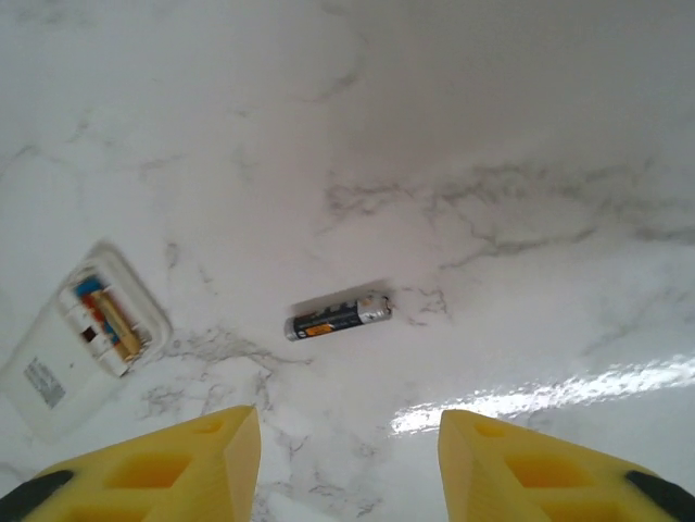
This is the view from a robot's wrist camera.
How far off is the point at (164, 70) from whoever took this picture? about 6.6 inches
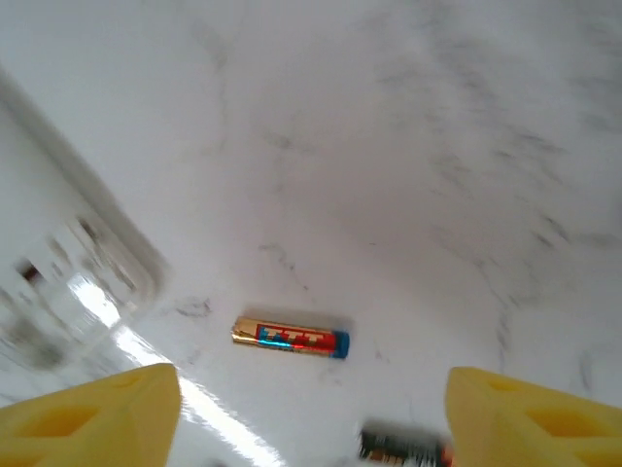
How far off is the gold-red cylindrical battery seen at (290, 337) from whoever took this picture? about 5.4 inches
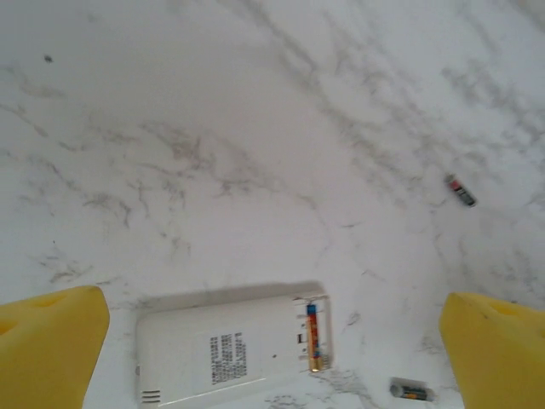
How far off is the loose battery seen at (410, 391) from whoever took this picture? about 10.4 inches
